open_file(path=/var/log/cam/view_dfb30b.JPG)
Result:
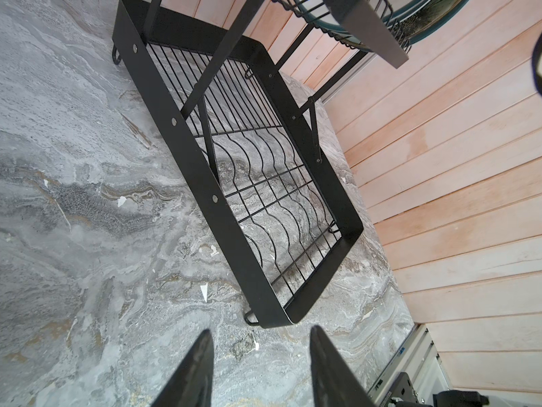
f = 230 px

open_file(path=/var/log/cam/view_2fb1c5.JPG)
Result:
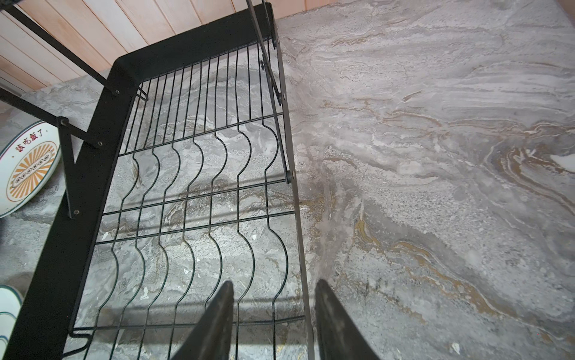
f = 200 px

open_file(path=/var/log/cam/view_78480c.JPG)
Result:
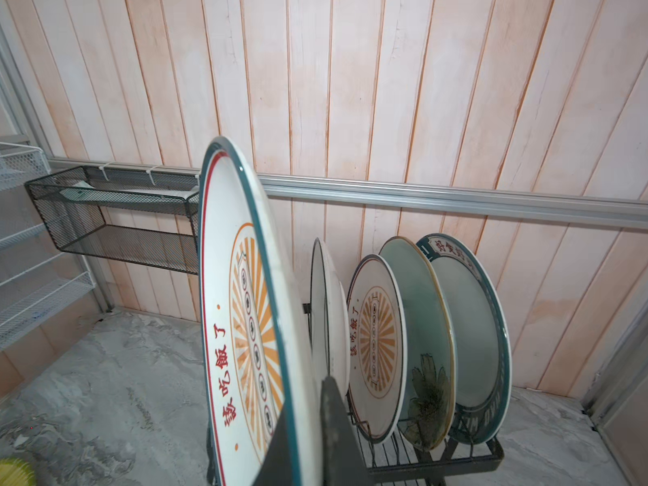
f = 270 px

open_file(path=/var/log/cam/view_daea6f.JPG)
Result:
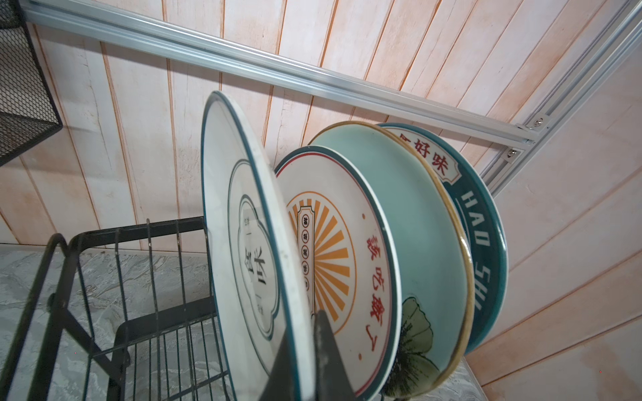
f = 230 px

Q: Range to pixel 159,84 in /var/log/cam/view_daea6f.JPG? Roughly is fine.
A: Approximately 32 centimetres.
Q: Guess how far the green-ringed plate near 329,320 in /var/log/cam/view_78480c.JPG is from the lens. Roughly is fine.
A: Its depth is about 21 centimetres.
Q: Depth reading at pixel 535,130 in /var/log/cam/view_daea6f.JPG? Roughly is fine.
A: It's 41 centimetres away.
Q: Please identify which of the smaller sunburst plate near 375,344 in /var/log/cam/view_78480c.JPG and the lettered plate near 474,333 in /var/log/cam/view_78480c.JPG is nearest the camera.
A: The lettered plate is closer to the camera.
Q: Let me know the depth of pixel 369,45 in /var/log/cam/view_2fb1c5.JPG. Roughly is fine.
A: 30 centimetres, roughly.
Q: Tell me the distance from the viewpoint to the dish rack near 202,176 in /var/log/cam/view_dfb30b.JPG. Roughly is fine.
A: Close to 25 centimetres.
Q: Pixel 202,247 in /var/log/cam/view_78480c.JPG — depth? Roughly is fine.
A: Pixel 202,247 in /var/log/cam/view_78480c.JPG sits about 20 centimetres away.
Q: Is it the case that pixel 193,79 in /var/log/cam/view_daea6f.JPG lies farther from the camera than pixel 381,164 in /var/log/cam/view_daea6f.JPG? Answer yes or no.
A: yes
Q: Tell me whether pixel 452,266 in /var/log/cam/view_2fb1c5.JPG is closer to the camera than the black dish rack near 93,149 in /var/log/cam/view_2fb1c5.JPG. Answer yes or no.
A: yes
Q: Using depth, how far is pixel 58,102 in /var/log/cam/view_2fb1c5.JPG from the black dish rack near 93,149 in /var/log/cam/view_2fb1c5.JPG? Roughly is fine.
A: About 36 centimetres apart.
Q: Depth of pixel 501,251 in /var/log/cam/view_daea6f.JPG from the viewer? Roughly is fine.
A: It's 13 centimetres away.
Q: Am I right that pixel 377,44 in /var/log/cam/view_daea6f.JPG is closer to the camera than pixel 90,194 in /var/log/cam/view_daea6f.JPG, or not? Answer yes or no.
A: yes
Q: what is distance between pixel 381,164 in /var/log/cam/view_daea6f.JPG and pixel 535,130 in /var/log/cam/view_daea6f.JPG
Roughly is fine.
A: 46 centimetres or so.
